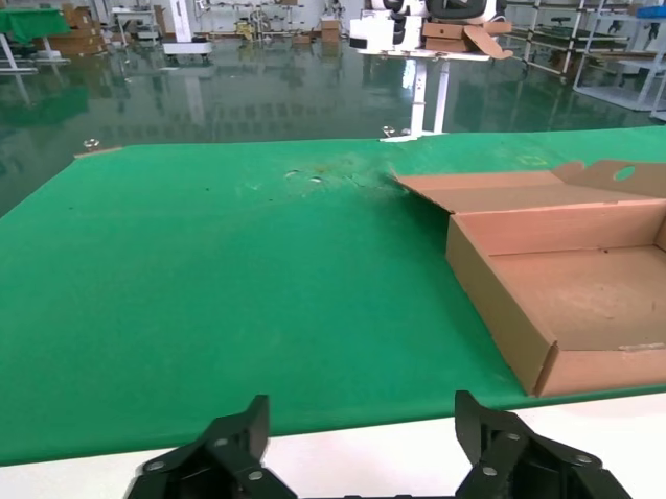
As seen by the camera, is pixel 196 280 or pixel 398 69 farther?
pixel 398 69

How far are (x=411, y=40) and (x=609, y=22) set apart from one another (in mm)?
3335

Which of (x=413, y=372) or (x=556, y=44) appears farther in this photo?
(x=556, y=44)

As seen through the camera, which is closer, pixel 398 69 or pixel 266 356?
pixel 266 356

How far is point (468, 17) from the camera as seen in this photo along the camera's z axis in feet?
5.434

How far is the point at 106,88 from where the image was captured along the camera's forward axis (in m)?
3.498

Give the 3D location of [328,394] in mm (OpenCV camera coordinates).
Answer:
(-3, 98, 279)

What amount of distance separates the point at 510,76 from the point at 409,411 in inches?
188.94

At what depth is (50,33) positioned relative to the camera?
3865 mm

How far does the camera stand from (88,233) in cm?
44.9

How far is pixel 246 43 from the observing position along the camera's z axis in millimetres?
5142

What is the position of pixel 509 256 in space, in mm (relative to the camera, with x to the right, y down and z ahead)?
(182, 7, 422)

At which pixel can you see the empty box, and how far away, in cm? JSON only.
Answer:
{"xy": [595, 302], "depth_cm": 36.2}

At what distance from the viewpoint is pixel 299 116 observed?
2910 millimetres

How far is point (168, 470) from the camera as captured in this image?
104 millimetres

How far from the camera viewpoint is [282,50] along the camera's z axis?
477.2cm

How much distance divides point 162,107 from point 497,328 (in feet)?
10.858

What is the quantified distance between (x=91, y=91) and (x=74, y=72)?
0.816 m
